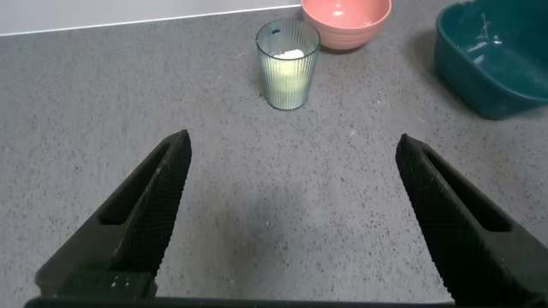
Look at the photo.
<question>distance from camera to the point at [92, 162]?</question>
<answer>40.1cm</answer>
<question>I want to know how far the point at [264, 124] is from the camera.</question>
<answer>42.4cm</answer>
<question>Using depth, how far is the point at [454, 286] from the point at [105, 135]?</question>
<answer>46.7cm</answer>
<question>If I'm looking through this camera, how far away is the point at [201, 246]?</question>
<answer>33.4cm</answer>
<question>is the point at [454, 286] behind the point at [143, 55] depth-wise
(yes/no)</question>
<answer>No</answer>
